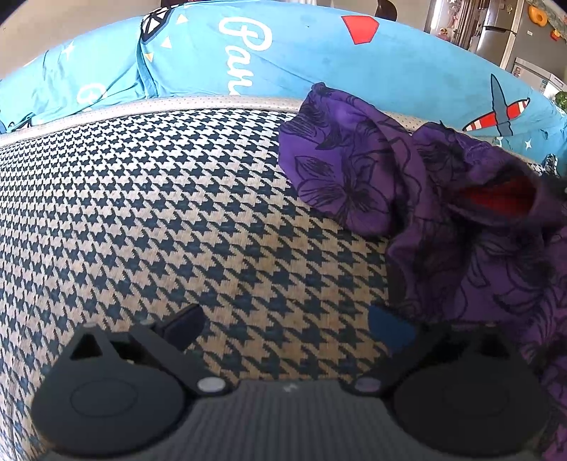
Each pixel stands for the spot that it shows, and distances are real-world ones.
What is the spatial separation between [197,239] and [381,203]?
150 mm

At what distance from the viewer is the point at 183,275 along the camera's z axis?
18.7cm

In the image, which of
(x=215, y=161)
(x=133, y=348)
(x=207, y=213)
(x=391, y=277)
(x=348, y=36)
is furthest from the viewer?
(x=348, y=36)

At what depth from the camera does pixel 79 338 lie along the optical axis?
0.067 metres

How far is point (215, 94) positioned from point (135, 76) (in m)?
0.153

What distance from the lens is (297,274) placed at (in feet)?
0.645

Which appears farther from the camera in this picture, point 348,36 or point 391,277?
point 348,36

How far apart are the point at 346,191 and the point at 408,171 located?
0.203ft

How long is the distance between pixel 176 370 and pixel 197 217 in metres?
0.174

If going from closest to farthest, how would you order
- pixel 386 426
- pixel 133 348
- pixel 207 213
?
1. pixel 386 426
2. pixel 133 348
3. pixel 207 213

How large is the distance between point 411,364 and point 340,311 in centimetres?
11.5

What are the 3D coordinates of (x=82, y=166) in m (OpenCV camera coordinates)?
(-0.268, -0.102, 0.253)

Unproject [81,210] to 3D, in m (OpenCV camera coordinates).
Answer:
(-0.223, -0.037, 0.216)

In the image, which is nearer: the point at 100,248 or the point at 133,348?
the point at 133,348

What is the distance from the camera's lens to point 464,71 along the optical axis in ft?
1.004

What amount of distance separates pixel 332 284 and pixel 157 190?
0.187m

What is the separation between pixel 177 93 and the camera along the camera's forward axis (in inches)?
13.41

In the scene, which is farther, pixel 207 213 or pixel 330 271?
pixel 207 213

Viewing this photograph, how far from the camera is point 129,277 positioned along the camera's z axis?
0.181m

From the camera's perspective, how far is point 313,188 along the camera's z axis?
0.233 m

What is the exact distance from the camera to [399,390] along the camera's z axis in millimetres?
55

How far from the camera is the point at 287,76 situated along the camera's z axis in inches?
13.30

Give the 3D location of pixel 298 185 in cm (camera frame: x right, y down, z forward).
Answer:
(0.8, -5.4, 23.6)
